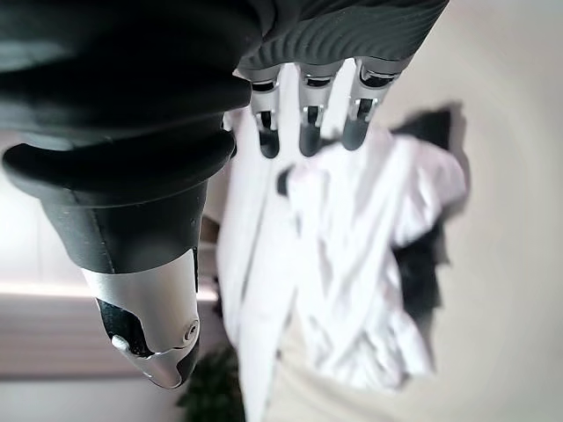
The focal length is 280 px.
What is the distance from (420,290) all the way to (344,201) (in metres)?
0.14

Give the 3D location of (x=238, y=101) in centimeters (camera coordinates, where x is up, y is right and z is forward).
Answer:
(2.8, -0.8, 6.5)

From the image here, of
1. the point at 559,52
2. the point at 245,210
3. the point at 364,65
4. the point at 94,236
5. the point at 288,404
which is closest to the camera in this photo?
the point at 94,236

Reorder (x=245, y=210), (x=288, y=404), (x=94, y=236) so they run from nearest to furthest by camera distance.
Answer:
(x=94, y=236)
(x=288, y=404)
(x=245, y=210)

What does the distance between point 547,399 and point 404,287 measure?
152 millimetres

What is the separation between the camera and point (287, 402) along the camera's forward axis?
0.58 meters

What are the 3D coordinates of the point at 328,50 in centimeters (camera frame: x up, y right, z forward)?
(5.3, 1.8, 8.7)

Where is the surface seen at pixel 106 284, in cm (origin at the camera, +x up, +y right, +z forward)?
(-1.7, -4.4, 7.4)

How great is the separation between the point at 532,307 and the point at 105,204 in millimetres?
340

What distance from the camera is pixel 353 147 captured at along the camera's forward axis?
0.16 metres

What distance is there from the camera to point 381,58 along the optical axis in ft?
0.31

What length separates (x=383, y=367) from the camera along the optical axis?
14.57 inches

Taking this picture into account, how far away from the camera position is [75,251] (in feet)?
0.22

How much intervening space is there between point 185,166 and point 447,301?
1.117 ft

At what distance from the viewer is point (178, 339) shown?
0.09m

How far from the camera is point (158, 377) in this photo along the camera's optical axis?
3.93 inches

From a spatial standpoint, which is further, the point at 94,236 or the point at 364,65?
the point at 364,65

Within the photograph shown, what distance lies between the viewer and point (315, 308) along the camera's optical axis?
39.4cm

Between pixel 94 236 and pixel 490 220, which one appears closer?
pixel 94 236

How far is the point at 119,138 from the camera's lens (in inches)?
2.06

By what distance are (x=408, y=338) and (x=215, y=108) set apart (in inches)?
14.51

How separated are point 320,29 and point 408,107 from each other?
36.1cm

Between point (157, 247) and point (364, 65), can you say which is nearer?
point (157, 247)
